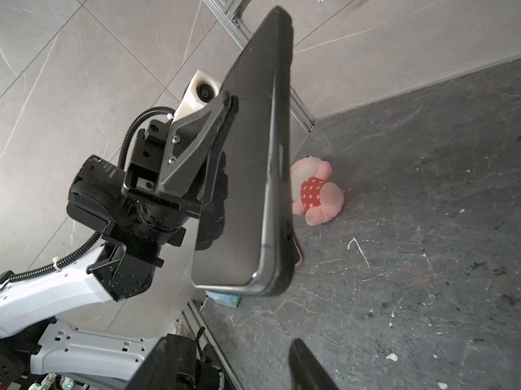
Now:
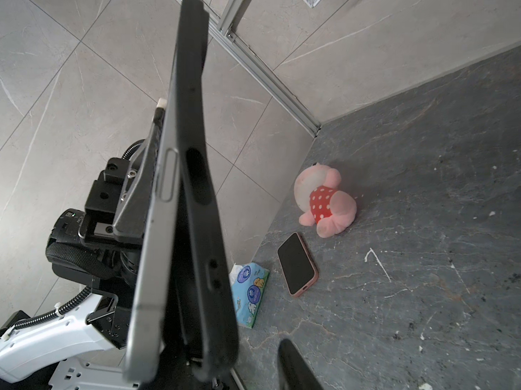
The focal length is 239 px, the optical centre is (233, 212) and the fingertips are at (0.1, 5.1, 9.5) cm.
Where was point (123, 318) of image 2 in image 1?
[129, 266]
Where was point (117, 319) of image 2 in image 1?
[122, 267]
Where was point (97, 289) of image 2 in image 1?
[108, 235]
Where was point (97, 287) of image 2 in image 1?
[109, 233]
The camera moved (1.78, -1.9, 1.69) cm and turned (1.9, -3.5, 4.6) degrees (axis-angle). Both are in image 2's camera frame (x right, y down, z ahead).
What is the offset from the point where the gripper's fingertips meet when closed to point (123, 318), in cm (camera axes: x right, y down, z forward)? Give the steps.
In image 1: (129, 266)
Lens distortion: small, but non-square pixels can throw off triangulation
Depth by eye ~ 26.1 cm
Right of the camera ~ -11.9 cm
Down from the camera ~ 10.8 cm
Offset = (right, down, depth) - fingertips = (-11.9, 10.8, 26.1) - (0.1, 5.1, 9.5) = (-12.0, 5.7, 16.6) cm
Would closing now pinch that exact spot? no
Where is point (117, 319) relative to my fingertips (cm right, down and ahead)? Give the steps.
In image 1: (122, 267)
Lens distortion: small, but non-square pixels can throw off triangulation
Depth by eye ~ 26.3 cm
Right of the camera ~ -12.6 cm
Down from the camera ~ 11.0 cm
Offset = (right, down, depth) - fingertips = (-12.6, 11.0, 26.3) - (0.1, 5.1, 9.5) = (-12.7, 5.9, 16.8) cm
Would closing now pinch that exact spot? no
